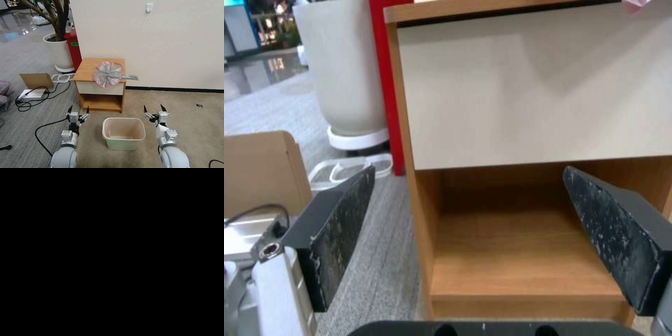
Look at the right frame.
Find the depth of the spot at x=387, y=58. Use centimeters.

~75.6 cm

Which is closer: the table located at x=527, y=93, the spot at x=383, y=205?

the table located at x=527, y=93

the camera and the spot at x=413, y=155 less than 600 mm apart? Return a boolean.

true

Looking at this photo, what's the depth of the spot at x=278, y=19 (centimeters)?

~490.6 cm

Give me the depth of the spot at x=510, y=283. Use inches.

~17.2 in

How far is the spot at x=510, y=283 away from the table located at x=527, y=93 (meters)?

~0.281 m

